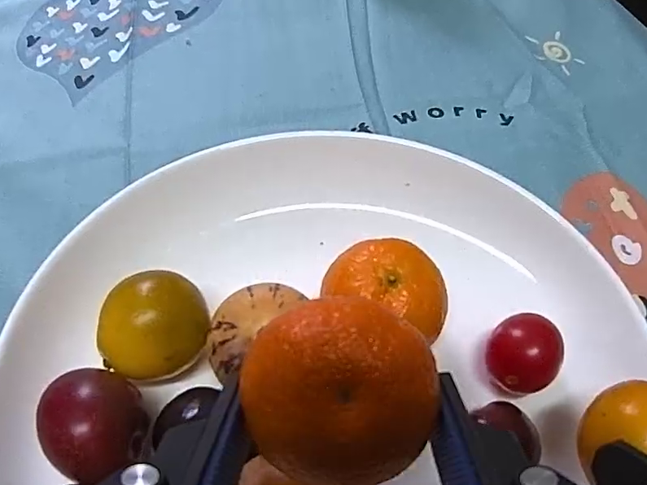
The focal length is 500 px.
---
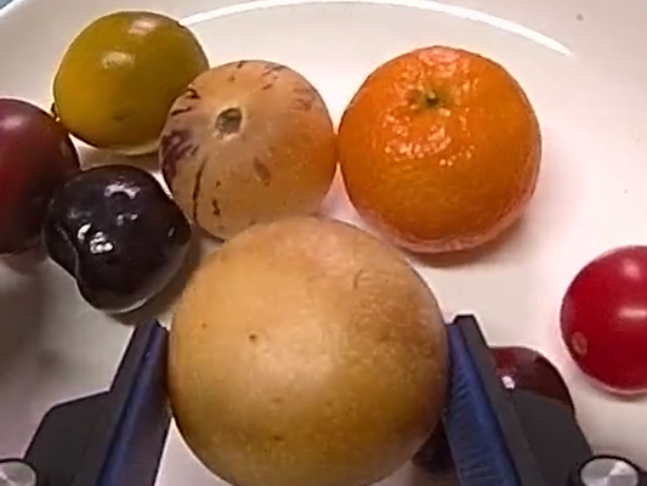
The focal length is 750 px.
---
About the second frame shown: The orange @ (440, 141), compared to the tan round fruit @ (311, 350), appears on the right side in the image.
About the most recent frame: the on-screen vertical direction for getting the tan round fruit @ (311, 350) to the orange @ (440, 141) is up
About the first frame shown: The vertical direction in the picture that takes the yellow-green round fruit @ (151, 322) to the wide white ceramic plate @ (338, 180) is up.
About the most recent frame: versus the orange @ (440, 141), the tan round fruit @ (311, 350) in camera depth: closer
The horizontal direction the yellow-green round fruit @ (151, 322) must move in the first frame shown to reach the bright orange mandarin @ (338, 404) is right.
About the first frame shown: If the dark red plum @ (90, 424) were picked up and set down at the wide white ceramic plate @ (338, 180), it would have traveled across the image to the right.
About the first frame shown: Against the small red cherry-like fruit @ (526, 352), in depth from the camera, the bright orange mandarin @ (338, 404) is closer.
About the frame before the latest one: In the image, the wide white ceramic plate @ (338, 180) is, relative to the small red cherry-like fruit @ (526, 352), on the left.
